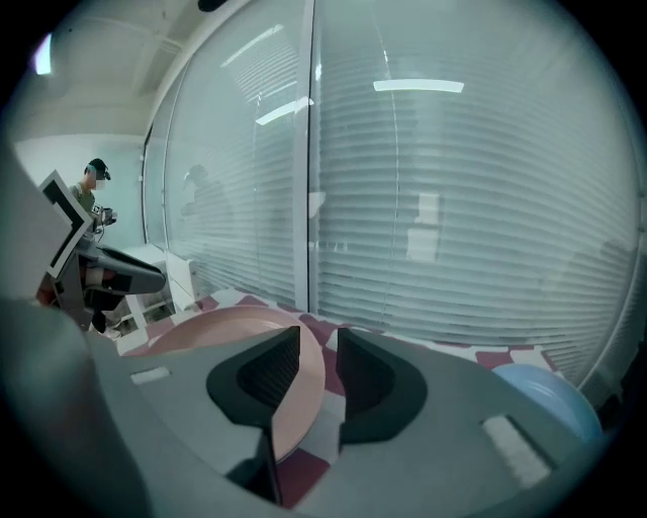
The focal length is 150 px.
How far is the spot at 294,229 located from the spot at 279,187? Measure in cm. About 10.6 cm.
Estimate the distance between the camera and the spot at 224,278. Measure in cm. About 49.8 cm.
Tell me how far into the scene the spot at 401,280 sits, measured from the camera. Measure in cm. About 25.8 cm.
Identify the one closer to the camera: the spot at 290,254 or the spot at 294,229. The spot at 294,229.
Please report the distance between the lens and the spot at 279,187. Measure in cm. About 31.1 cm.
